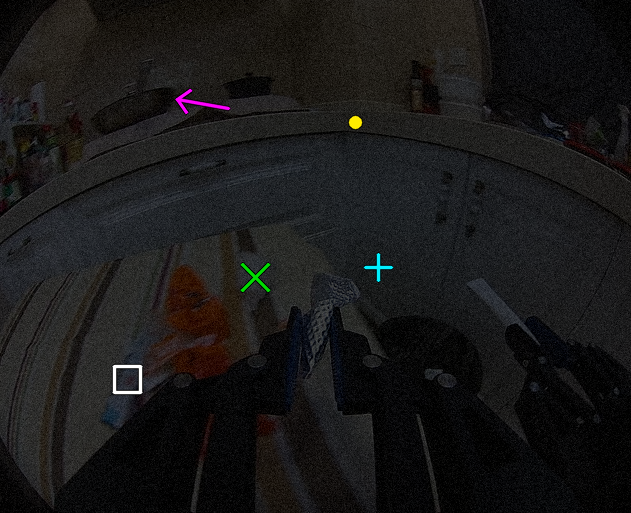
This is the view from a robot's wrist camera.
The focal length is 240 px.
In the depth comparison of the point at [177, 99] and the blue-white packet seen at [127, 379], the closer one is the blue-white packet seen at [127, 379].
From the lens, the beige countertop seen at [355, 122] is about 590 mm away.
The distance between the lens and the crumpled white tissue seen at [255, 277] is 274 mm.
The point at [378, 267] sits 757 mm from the camera.
